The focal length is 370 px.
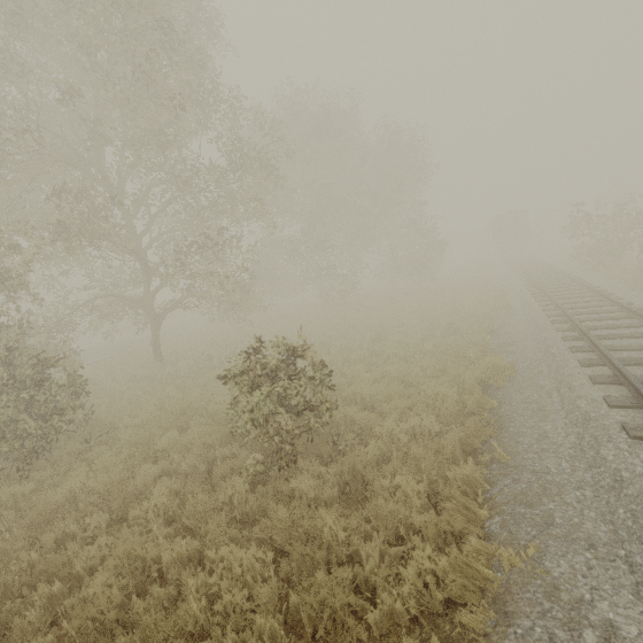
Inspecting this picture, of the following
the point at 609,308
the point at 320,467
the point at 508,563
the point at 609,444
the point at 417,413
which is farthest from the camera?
the point at 609,308

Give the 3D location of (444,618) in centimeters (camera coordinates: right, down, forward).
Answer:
(124, 301, 368)

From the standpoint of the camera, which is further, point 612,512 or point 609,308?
point 609,308

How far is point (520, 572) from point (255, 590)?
2798 mm

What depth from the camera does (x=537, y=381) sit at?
25.9 feet

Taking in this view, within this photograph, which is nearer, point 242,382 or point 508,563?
point 508,563

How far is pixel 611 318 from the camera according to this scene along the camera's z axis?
11.1 metres

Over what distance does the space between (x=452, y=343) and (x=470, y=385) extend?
3727 millimetres

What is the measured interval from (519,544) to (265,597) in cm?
275

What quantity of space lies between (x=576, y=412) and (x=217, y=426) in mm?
6923

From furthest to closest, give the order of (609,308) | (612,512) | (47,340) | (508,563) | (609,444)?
(47,340)
(609,308)
(609,444)
(612,512)
(508,563)

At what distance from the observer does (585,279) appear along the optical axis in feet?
62.5

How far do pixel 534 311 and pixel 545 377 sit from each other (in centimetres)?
667

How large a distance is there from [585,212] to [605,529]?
25.0 metres

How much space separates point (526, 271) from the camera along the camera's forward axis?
86.3ft

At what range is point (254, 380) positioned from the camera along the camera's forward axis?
713 cm

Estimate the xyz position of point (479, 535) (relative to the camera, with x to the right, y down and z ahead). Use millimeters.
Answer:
(1892, 2587, 4433)

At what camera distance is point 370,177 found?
93.3ft

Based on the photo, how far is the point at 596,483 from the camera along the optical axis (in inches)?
180

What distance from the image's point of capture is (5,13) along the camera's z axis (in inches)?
400

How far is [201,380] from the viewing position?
42.0 feet

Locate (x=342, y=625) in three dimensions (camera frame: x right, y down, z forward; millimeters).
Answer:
(216, 3201, 3772)
